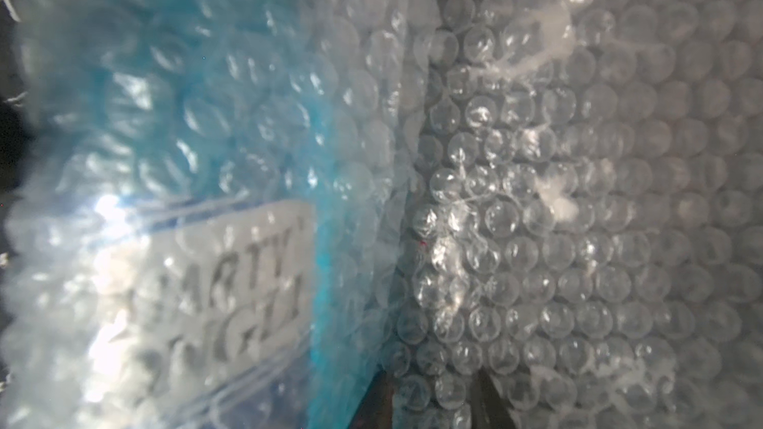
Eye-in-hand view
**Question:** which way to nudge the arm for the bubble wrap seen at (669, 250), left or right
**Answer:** right

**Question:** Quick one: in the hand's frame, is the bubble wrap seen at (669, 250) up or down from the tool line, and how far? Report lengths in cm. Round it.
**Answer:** You'd move 3 centimetres up.

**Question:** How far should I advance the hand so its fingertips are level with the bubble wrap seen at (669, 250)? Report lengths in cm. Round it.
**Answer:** I'd say 2 centimetres.

